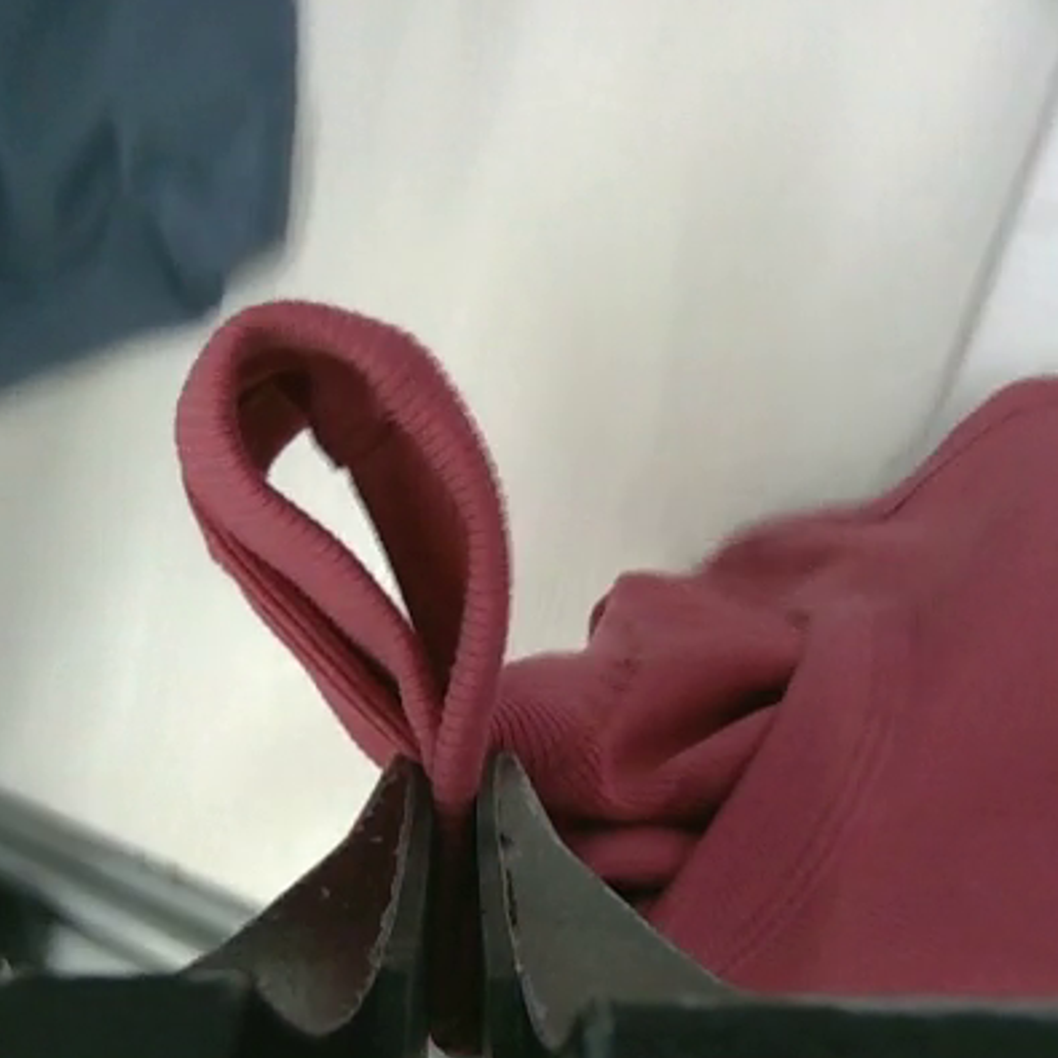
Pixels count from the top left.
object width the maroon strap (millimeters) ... 51
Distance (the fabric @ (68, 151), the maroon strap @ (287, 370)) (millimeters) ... 411
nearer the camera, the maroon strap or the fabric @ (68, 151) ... maroon strap
